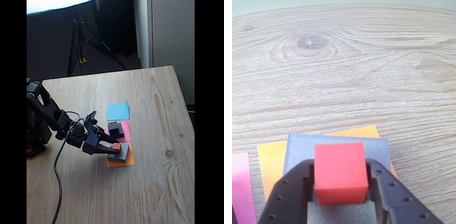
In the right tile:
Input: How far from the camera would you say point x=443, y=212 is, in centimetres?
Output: 16.4 centimetres
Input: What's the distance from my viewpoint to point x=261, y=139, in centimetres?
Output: 20.8 centimetres
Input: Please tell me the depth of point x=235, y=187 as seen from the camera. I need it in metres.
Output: 0.169 metres
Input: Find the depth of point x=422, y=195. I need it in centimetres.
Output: 17.8 centimetres
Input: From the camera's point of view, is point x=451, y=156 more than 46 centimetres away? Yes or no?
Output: no
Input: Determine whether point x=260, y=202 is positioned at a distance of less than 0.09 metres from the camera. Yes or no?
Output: no
